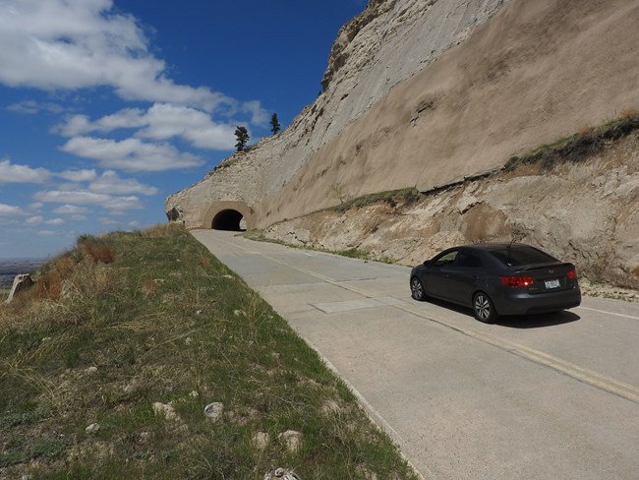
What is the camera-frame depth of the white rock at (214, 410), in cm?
393.9
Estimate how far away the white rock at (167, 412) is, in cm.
393.5
